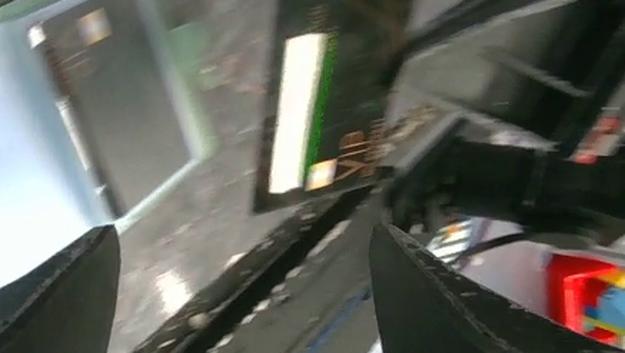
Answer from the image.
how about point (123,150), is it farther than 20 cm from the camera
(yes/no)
yes
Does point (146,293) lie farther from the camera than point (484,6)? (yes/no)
yes
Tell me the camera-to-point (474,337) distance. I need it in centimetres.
8.6 cm
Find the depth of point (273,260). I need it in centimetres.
37.2 cm
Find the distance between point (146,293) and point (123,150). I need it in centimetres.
7.3 cm
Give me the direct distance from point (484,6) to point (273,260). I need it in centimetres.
20.5 cm
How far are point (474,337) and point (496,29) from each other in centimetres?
15.4 cm
